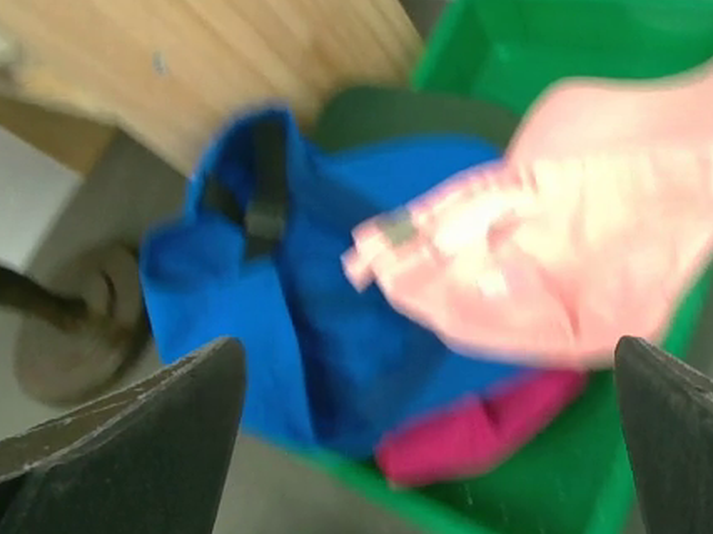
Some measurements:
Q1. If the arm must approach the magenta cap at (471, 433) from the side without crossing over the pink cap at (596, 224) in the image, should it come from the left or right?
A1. left

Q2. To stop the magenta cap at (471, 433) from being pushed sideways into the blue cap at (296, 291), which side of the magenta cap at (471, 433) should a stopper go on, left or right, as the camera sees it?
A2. left

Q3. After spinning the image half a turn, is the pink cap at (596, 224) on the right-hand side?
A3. no

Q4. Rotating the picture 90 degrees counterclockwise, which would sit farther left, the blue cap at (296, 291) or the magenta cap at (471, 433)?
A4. the blue cap

